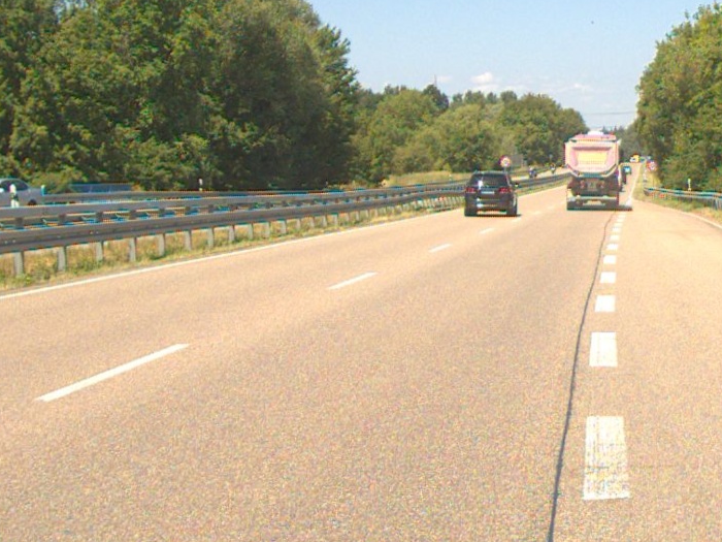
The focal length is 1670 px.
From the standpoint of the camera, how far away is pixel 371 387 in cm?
1242

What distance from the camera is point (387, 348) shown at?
15207 mm

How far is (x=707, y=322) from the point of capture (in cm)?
1780

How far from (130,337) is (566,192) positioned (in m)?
62.9

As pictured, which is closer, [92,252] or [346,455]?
[346,455]

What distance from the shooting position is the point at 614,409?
11067 millimetres

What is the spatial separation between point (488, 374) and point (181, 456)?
14.0 feet

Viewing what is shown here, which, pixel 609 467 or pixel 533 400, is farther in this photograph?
pixel 533 400

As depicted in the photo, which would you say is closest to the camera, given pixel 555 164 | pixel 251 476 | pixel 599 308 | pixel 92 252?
pixel 251 476

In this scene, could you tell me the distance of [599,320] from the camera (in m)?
18.1

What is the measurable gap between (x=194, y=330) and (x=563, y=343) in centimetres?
386

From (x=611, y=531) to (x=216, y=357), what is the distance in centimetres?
756

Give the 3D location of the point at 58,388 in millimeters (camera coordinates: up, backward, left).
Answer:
(-796, -12410, 2141)

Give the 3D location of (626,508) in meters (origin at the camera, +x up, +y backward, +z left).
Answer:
(-1.06, -7.74, -1.23)

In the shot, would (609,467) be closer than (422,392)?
Yes

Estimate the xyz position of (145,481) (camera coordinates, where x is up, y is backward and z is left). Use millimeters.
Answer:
(-995, -8618, 1057)

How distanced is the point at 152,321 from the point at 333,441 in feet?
27.6

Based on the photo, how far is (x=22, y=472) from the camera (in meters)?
8.98

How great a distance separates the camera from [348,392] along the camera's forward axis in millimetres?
12112

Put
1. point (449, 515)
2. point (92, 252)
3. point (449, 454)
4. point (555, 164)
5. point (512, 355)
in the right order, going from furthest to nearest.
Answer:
point (555, 164) → point (92, 252) → point (512, 355) → point (449, 454) → point (449, 515)

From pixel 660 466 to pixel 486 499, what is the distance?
4.35 ft

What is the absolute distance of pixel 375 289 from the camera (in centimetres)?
2330

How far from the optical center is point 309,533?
290 inches
